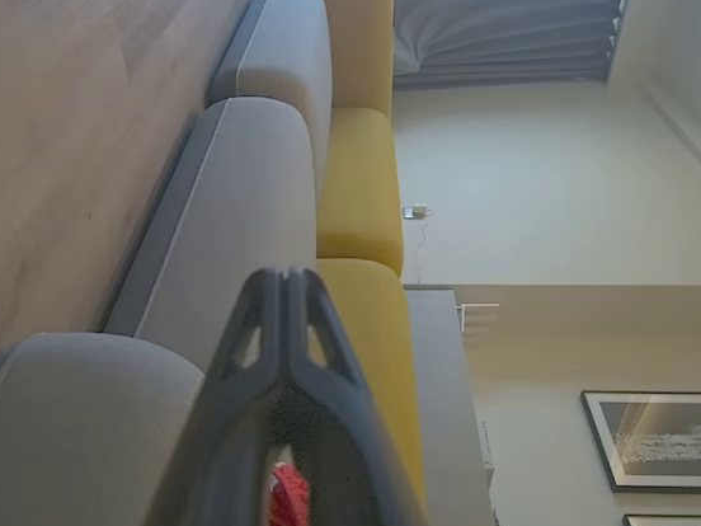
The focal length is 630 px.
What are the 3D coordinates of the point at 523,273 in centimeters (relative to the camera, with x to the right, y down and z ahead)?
(69.1, 4.0, 258.0)

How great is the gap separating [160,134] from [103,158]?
1.161 feet

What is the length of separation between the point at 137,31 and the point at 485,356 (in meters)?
1.852

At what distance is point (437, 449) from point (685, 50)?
316.9 centimetres

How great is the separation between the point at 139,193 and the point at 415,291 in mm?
1337

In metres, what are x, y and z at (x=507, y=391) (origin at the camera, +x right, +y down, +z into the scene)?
(0.583, 0.484, 2.439)

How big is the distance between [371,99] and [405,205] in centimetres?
54.9

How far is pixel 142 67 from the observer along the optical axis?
4.384 feet

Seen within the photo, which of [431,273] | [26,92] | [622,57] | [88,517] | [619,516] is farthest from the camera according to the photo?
[622,57]

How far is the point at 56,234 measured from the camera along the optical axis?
952 mm

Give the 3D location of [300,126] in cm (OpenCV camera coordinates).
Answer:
(-14.3, -37.8, 168.5)

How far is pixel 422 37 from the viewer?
3.694m

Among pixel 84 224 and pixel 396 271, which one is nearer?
pixel 84 224

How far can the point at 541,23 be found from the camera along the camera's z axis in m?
3.807

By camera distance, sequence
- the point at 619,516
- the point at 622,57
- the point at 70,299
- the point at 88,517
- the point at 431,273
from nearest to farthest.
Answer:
the point at 88,517
the point at 70,299
the point at 619,516
the point at 431,273
the point at 622,57

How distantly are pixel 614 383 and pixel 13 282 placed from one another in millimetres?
2271

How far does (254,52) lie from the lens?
1968mm

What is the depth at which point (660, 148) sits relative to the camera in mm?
3481

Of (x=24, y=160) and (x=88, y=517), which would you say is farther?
(x=24, y=160)

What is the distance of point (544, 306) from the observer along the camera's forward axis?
102.33 inches

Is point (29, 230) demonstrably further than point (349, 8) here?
No

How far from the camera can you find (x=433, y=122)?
11.897 ft

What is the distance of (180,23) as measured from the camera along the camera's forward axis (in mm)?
1611
